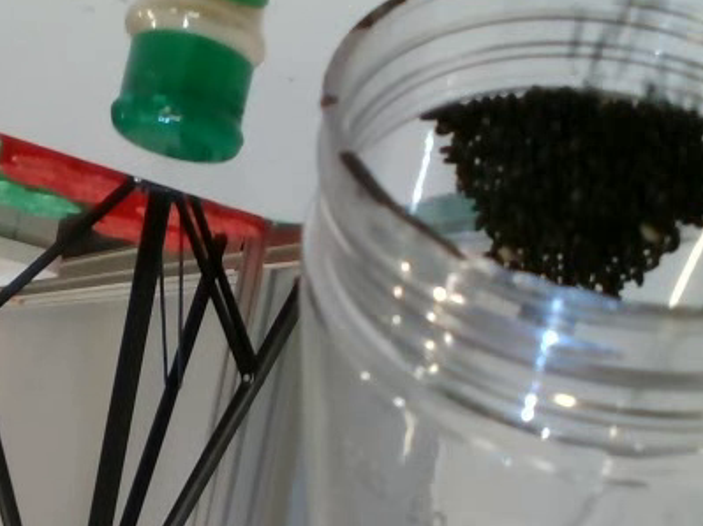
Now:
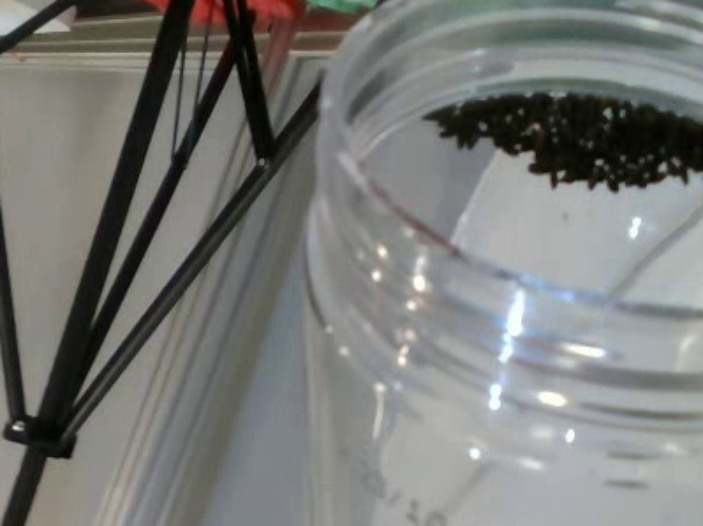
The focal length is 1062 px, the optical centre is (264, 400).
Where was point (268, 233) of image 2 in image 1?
[269, 433]
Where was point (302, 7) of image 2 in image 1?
[268, 226]
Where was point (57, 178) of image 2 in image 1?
[65, 406]
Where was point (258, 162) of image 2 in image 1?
[243, 379]
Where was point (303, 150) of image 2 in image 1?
[290, 351]
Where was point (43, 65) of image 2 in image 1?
[40, 304]
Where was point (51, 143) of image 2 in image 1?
[57, 373]
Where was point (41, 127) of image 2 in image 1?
[45, 360]
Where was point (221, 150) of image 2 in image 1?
[212, 362]
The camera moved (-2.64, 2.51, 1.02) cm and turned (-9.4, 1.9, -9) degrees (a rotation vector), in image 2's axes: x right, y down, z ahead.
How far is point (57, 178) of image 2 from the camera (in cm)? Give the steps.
In image 1: (65, 406)
Lens distortion: small
Without the rotation = (65, 406) rotated by (9.4, -1.9, 9) degrees = (40, 196)
Parallax in y = 196 - 178 = 18 px
Pixels from centre = 196 - 400 = -204 px
Depth = (focal length * move down - pixels from centre * move ahead) / parallax = (1062 * 2.51 - (-204) * 1.02) / 18 = (2665.62 - (-208.08)) / 18 = 2873.7 / 18 = 159.6 cm
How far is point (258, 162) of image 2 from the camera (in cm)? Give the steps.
In image 1: (243, 379)
Lens distortion: small
Without the rotation = (243, 379) rotated by (9.4, -1.9, 9) degrees = (225, 197)
Parallax in y = 197 - 162 = 35 px
Pixels from centre = 197 - 400 = -203 px
Depth = (focal length * move down - pixels from centre * move ahead) / parallax = (1062 * 2.51 - (-203) * 1.02) / 35 = (2665.62 - (-207.06)) / 35 = 2872.68 / 35 = 82.1 cm
